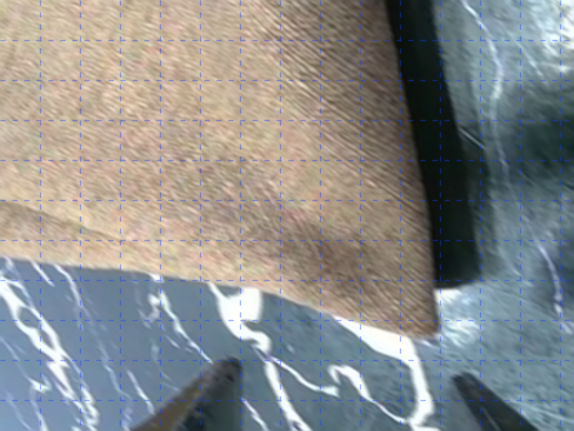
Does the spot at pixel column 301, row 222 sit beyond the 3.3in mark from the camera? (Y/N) Y
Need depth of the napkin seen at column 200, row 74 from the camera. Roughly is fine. 7in
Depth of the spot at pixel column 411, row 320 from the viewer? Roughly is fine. 6in
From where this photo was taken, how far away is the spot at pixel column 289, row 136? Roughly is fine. 6in
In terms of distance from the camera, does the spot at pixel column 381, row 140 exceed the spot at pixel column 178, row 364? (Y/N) N
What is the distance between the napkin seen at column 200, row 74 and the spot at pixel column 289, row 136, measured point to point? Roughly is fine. 1in
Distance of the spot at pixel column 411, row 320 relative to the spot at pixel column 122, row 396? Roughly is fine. 7in
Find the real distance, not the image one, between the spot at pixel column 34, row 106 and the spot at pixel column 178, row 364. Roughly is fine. 4in
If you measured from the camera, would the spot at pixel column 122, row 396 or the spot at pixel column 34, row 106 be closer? the spot at pixel column 34, row 106
